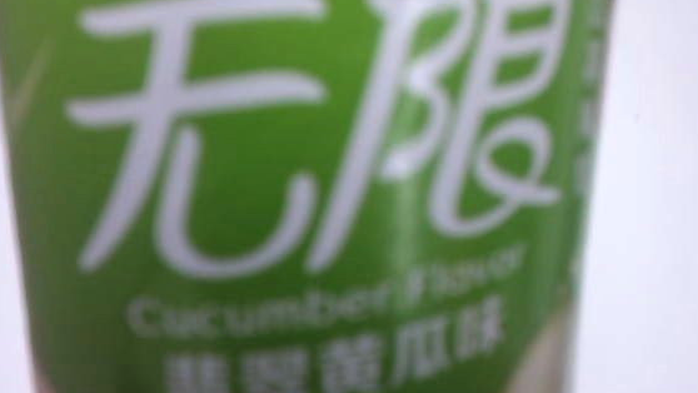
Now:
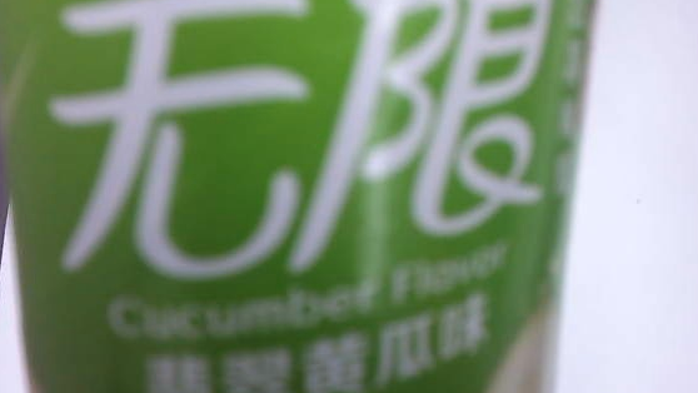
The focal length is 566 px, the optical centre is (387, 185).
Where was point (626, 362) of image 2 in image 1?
[614, 285]
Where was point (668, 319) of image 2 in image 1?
[659, 242]
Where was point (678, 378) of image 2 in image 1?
[667, 300]
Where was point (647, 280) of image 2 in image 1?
[638, 203]
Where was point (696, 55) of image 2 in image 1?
out of view
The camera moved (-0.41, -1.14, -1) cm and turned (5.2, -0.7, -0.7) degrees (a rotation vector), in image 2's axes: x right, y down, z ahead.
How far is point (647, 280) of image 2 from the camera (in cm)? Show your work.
In image 1: (638, 203)
Lens distortion: small
Corrected for the turn = (638, 203) rotated by (-5.2, 0.7, 0.7) degrees = (648, 258)
Disparity in y = 258 − 280 = -22 px
Pixels from centre = 258 − 185 = 73 px
Depth = (focal length × move down − pixels from centre × move ahead) / disparity = (566 × (-1.14) − 73 × (-1)) / (-22) = (-645.24 − (-73)) / (-22) = -572.24 / (-22) = 26.0 cm
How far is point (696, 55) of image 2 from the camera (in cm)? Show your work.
In image 1: out of view, so can't triangulate
Estimated depth ≈ 27.8 cm
